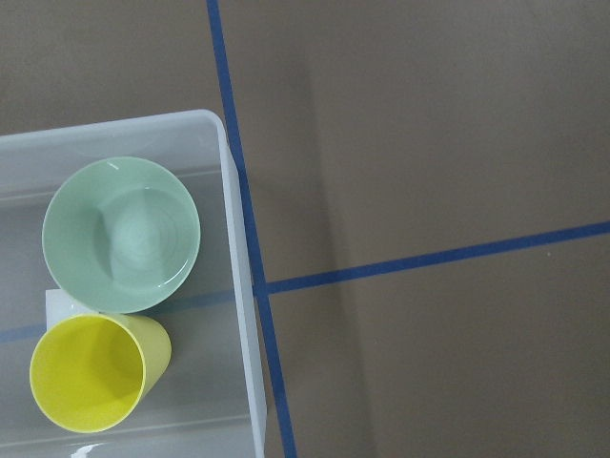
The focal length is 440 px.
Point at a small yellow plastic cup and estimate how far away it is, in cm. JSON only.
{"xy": [96, 364], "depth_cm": 35.3}
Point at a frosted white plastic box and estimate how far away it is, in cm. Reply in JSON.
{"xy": [204, 409], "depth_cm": 36.4}
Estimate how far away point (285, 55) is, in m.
0.39
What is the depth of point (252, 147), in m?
0.39
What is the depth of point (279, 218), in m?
0.38
